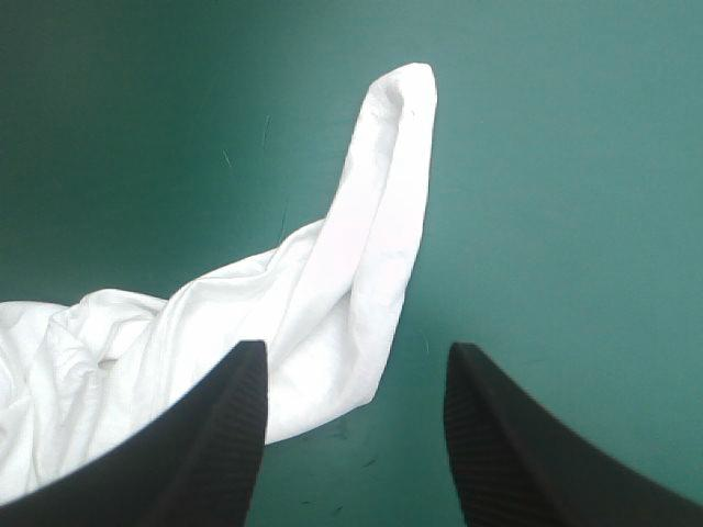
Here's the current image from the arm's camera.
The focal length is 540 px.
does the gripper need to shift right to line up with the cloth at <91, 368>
nope

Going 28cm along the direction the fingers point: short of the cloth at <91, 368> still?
nope

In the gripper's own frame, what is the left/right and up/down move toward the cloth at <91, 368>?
15.7cm to the left; 11.6cm down

